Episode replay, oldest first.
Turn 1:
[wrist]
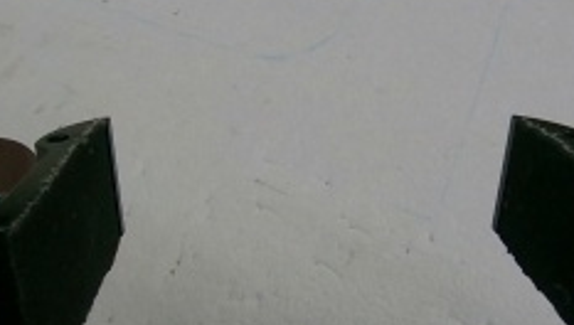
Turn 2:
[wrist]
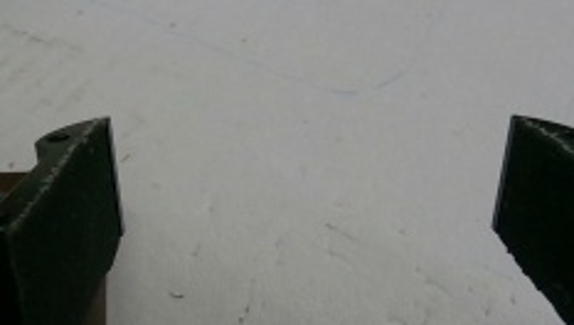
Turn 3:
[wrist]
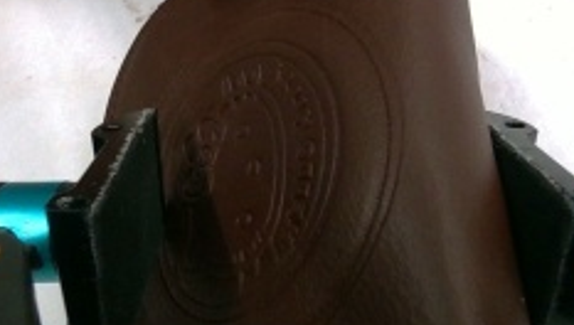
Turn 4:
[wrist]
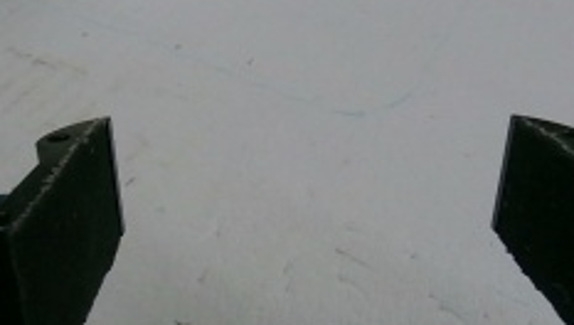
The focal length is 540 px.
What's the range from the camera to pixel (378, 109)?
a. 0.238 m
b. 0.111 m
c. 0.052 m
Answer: a. 0.238 m
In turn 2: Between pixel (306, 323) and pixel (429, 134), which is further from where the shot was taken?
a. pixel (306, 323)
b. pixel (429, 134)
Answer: b. pixel (429, 134)
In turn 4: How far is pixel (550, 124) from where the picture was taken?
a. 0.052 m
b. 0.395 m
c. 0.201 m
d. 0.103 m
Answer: d. 0.103 m
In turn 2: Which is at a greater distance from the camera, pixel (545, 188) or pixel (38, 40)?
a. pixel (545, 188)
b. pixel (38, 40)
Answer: b. pixel (38, 40)
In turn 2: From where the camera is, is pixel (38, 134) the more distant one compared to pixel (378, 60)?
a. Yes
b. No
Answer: b. No
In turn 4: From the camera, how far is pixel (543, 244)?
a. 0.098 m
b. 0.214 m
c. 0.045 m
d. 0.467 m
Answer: a. 0.098 m
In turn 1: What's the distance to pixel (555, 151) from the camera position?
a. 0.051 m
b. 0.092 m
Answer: b. 0.092 m
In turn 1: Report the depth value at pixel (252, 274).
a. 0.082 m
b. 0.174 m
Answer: b. 0.174 m
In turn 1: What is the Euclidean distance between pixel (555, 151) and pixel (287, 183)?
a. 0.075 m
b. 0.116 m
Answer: b. 0.116 m
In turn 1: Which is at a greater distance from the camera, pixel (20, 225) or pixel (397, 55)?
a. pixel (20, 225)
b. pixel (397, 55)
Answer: b. pixel (397, 55)
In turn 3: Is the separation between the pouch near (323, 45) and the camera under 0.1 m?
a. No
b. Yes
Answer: b. Yes
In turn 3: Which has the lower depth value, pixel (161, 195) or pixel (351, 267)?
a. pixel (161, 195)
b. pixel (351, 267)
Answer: b. pixel (351, 267)
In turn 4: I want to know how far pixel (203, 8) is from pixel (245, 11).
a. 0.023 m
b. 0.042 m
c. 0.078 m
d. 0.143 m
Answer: a. 0.023 m
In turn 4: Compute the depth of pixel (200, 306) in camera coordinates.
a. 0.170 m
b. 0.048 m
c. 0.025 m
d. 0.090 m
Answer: a. 0.170 m
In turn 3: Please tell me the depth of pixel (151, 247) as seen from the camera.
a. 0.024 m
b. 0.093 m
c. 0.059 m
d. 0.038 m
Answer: b. 0.093 m
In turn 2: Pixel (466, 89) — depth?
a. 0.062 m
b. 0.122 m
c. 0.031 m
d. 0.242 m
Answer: d. 0.242 m
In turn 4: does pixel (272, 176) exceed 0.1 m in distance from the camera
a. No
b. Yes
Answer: b. Yes
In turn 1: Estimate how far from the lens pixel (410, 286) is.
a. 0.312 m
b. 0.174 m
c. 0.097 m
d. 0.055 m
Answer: b. 0.174 m
